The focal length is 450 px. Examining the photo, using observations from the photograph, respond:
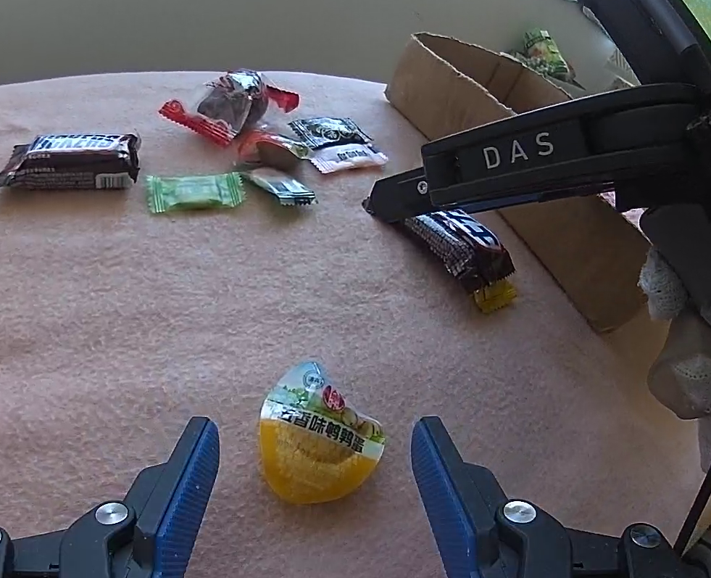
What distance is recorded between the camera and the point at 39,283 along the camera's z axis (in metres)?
0.146

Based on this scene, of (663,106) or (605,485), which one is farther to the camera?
(605,485)

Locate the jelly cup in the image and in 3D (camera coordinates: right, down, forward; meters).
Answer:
(321,454), at (-0.010, 0.050, 0.127)

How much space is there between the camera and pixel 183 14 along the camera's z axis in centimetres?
55.1

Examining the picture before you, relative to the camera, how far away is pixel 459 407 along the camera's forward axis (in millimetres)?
172

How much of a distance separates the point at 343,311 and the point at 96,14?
0.627m

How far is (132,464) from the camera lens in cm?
11.7

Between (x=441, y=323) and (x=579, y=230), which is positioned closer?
(x=441, y=323)

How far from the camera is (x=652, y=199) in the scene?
11.8cm

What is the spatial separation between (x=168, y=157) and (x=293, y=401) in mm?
158

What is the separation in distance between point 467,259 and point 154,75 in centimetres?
25.4

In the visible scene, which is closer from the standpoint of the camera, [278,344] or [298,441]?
[298,441]

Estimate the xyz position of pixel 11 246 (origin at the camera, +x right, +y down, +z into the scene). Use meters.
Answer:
(-0.148, -0.021, 0.151)

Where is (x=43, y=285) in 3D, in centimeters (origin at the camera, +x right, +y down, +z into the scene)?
(-12.4, -0.3, 14.6)

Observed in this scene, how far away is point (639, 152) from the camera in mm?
91

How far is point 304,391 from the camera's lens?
138mm

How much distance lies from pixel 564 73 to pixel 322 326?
3.056ft

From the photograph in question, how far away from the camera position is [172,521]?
0.243 feet
